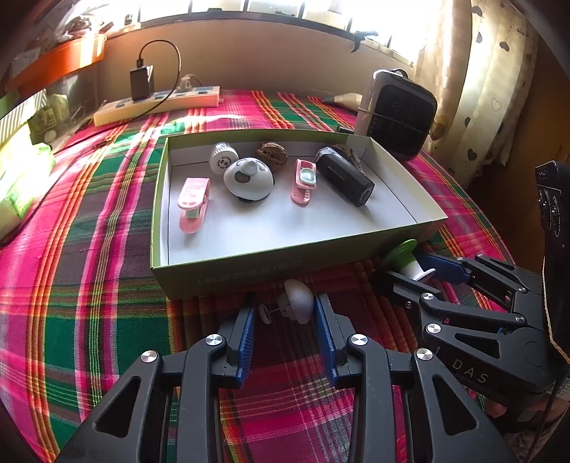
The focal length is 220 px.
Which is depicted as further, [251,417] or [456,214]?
[456,214]

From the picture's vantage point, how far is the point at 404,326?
0.134 m

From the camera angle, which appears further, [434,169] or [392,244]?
[434,169]

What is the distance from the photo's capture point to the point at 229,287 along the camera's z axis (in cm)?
12.4

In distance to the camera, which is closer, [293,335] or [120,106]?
[293,335]

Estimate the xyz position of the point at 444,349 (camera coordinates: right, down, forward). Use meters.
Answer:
(0.068, 0.046, 0.067)

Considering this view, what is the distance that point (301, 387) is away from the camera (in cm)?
10.1

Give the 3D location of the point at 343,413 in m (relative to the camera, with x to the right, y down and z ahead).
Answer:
(0.033, 0.097, 0.093)

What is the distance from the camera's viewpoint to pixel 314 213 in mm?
184

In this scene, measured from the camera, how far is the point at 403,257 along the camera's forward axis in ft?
0.470

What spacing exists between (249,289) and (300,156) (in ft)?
0.556

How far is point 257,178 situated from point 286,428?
0.176 metres

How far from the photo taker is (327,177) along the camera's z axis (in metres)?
0.211

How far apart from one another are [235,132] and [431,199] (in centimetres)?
20.6

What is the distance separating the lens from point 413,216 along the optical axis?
211 millimetres

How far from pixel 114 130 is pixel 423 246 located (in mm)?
461

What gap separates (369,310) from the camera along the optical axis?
0.138 metres

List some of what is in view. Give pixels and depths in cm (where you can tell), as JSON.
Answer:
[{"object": "green box", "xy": [250, 265], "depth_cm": 11.1}, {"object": "power strip", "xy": [195, 101], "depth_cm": 30.0}, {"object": "curtain", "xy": [474, 78]}]
